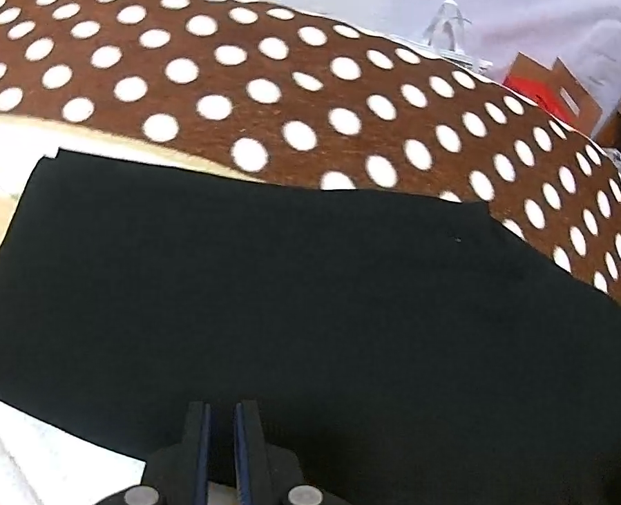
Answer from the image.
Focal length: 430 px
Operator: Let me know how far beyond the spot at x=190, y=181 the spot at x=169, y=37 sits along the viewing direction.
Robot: 59 millimetres
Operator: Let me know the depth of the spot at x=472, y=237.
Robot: 299 millimetres
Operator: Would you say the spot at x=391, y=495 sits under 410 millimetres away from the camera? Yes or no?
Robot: yes
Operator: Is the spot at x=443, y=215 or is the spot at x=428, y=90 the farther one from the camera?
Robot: the spot at x=428, y=90
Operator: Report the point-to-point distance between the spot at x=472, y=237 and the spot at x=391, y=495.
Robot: 186 millimetres
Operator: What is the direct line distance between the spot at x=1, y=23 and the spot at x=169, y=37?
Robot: 179 millimetres
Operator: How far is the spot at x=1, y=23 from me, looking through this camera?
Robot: 290 millimetres
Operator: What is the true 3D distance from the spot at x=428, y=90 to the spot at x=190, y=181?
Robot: 248 millimetres
